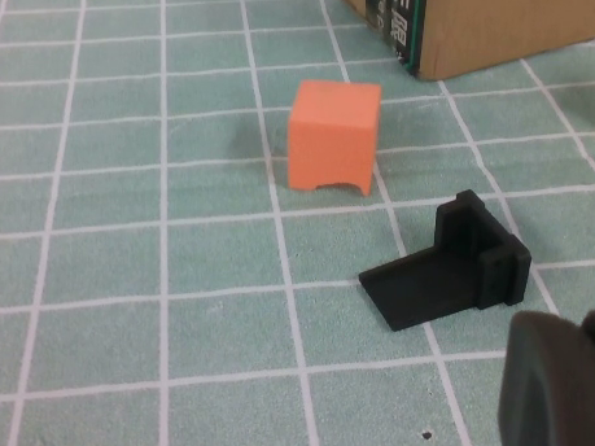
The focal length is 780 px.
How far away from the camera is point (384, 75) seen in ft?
1.375

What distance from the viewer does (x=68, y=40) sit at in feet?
1.472

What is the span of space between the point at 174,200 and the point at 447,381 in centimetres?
14.3

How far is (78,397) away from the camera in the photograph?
26.9cm

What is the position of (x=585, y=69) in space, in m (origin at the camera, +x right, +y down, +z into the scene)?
(0.151, -0.081, 0.420)

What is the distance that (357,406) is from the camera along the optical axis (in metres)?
0.266

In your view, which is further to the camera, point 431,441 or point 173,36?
point 173,36

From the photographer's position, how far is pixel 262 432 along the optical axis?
25.9 centimetres

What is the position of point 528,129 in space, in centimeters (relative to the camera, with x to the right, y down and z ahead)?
(11.0, -4.5, 38.3)

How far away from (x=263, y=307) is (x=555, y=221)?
13.0cm

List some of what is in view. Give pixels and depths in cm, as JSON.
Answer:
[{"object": "black bracket", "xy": [447, 259], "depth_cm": 31.0}]

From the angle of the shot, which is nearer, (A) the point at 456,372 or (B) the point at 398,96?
(A) the point at 456,372

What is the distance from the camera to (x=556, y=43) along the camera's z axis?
0.429m

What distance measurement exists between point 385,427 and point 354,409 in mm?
12

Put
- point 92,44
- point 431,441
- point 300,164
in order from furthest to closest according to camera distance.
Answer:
1. point 92,44
2. point 300,164
3. point 431,441

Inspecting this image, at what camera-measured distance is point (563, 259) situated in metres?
0.317

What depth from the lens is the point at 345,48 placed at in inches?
17.31

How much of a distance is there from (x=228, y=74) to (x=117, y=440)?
22.4cm
